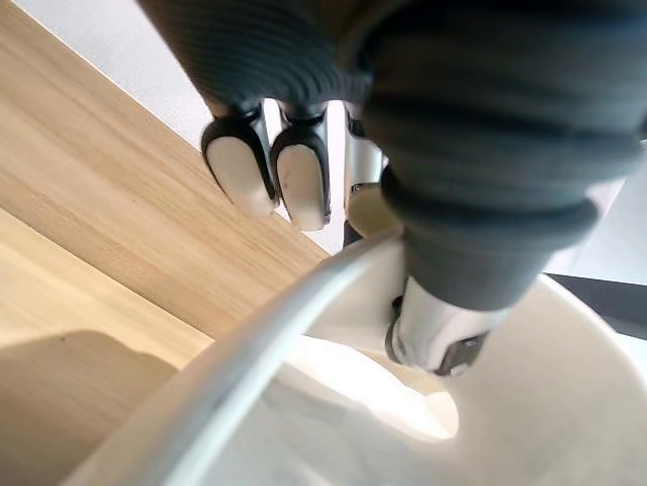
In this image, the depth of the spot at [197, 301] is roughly 12.9 centimeters.
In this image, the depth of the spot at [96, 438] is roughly 6.8 centimeters.
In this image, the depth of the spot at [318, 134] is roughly 9.2 centimeters.
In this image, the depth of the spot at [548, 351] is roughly 10.8 centimeters.
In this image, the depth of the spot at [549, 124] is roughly 4.5 centimeters.
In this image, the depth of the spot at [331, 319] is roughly 8.2 centimeters.
